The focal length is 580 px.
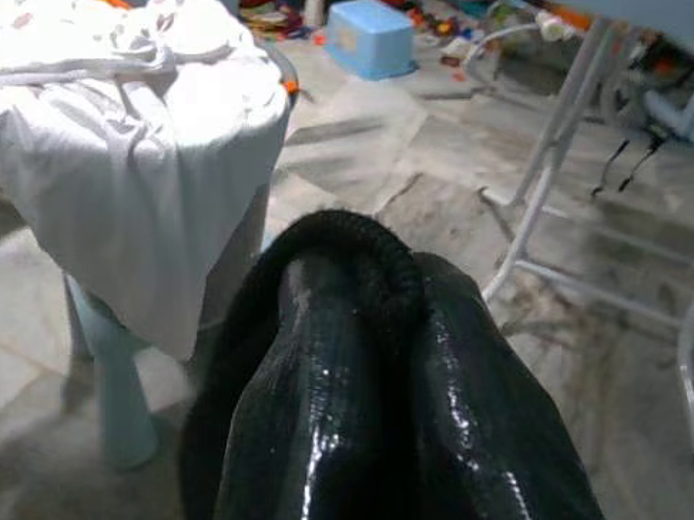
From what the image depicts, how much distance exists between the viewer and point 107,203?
51.1 centimetres

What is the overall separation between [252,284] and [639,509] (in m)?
1.03

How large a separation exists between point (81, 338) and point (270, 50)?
2.111ft

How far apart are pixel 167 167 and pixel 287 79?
19.6 cm

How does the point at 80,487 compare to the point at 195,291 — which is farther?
the point at 80,487

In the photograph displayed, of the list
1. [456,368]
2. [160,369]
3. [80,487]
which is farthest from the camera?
[160,369]

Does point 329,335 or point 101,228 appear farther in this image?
point 101,228

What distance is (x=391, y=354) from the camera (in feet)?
0.23

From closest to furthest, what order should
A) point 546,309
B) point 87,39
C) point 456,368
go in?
point 456,368, point 87,39, point 546,309

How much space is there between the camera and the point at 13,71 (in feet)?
1.70

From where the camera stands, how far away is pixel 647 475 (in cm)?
97.9

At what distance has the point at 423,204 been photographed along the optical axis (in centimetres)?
144.9

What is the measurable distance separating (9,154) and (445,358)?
547 millimetres

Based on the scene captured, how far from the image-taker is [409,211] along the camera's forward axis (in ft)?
4.66

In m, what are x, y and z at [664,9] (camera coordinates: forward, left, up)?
(0.550, -0.303, 0.239)

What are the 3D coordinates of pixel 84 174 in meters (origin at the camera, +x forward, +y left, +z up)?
(0.499, 0.227, 0.074)

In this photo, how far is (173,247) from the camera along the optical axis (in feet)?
1.80

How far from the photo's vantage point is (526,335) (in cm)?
118.0

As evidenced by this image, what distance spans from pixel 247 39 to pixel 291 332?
68.5 cm

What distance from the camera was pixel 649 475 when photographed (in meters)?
0.98

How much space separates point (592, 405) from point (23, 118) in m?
1.00

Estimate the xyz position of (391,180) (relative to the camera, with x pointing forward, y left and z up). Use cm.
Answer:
(151.0, -11.5, 20.7)

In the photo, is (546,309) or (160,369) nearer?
(160,369)
